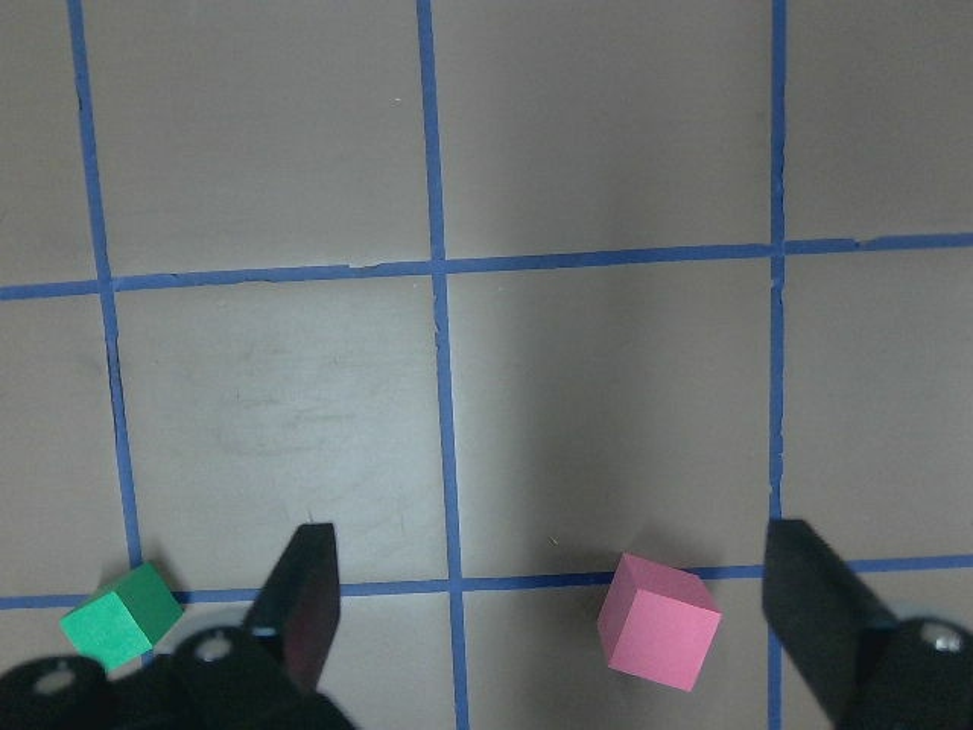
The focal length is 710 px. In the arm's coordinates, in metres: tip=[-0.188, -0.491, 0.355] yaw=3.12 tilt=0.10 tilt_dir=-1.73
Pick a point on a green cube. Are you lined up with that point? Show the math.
Green cube: at (126, 616)
Spot straight below the gripper: (519, 364)
Error right in the image ≈ -0.274 m
Error up in the image ≈ -0.168 m
Image right, in the arm's axes = (cos(yaw), sin(yaw)) = (cos(3.12), sin(3.12)) = (-1.000, 0.022)
Image up, in the arm's axes = (-sin(yaw), cos(yaw)) = (-0.022, -1.000)
Move = error right * image right + error up * image up = -0.274 * (-1.000, 0.022) + (-0.168) * (-0.022, -1.000) = (0.278, 0.162) m
New position = tip + move = (-0.188, -0.491) + (0.278, 0.162) = (0.090, -0.329) m
Length of the move = sqrt(0.278^2 + 0.162^2) = 0.322 m
Lined up (within 0.02 m)? 0.322 >= 0.02, so no
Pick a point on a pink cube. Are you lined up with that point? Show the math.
Pink cube: at (660, 615)
Spot straight below the gripper: (519, 364)
Error right in the image ≈ 0.090 m
Error up in the image ≈ -0.161 m
Image right, in the arm's axes = (cos(yaw), sin(yaw)) = (cos(3.12), sin(3.12)) = (-1.000, 0.022)
Image up, in the arm's axes = (-sin(yaw), cos(yaw)) = (-0.022, -1.000)
Move = error right * image right + error up * image up = 0.090 * (-1.000, 0.022) + (-0.161) * (-0.022, -1.000) = (-0.086, 0.163) m
New position = tip + move = (-0.188, -0.491) + (-0.086, 0.163) = (-0.274, -0.328) m
Length of the move = sqrt((-0.086)^2 + 0.163^2) = 0.184 m
Lined up (within 0.02 m)? 0.184 >= 0.02, so no
